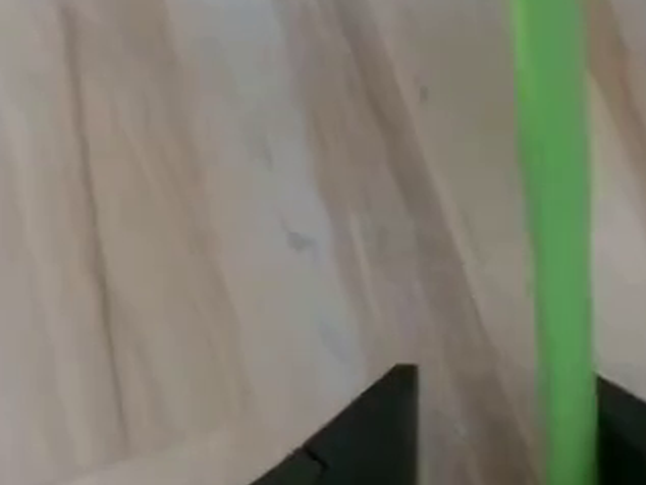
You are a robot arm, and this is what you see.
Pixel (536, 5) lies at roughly ten centimetres from the camera.
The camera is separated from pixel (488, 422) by eleven centimetres.
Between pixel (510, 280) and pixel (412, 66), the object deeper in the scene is pixel (412, 66).
